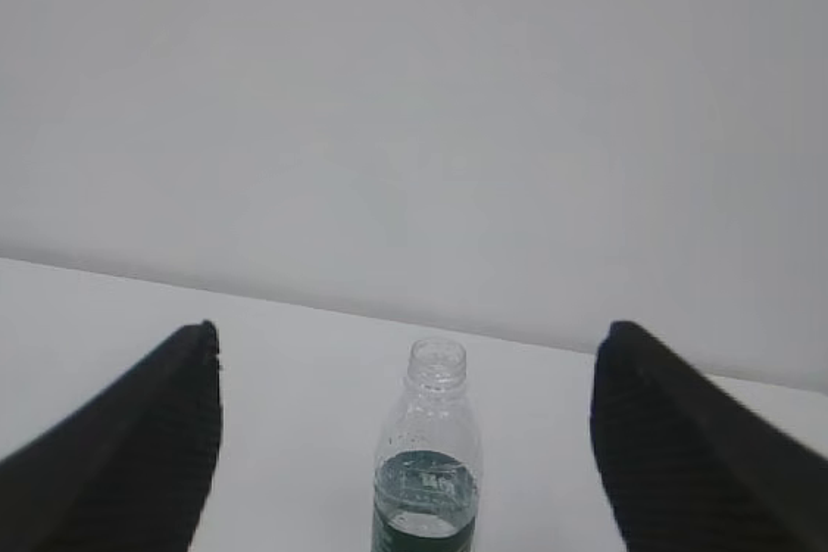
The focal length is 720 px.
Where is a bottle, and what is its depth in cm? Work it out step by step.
Pixel: (428, 458)
Endpoints: (377, 456), (481, 461)
Size in pixels = sqrt((481 - 377)^2 + (461 - 456)^2) = 104 px
Actual size ≈ 5.7 cm
Distance from the camera = focal length * actual size / size in pixels = 720 * 5.7 / 104 = 39.5 cm
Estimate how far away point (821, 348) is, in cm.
61.1
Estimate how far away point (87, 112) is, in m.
0.643
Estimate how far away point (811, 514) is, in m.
0.073
